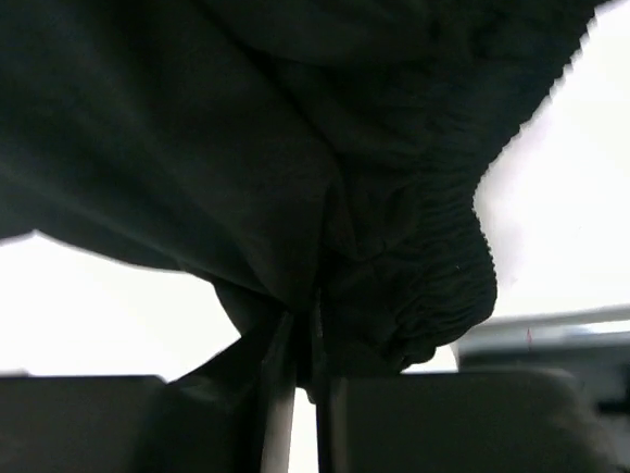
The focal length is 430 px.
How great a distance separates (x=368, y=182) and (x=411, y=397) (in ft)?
0.347

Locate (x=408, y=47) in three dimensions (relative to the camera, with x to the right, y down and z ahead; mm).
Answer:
(27, -54, 122)

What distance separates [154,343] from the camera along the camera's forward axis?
30.9cm

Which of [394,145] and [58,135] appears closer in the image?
[394,145]

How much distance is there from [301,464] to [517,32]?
0.314 m

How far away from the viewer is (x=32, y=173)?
6.86 inches

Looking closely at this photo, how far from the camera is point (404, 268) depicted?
147 millimetres

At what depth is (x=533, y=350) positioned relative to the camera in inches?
7.80

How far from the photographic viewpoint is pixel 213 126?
5.43 inches

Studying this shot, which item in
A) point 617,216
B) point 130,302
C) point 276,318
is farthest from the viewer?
point 130,302

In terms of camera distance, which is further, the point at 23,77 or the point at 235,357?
the point at 23,77

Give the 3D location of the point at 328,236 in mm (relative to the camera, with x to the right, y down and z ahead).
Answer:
(4, 0, 140)

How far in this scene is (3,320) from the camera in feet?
1.251

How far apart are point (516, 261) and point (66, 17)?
182mm

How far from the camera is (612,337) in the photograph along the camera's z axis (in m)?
0.180

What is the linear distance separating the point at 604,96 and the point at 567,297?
8.2cm

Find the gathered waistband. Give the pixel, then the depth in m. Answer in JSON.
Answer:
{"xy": [439, 260], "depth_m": 0.147}

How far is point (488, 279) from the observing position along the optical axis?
0.503 ft
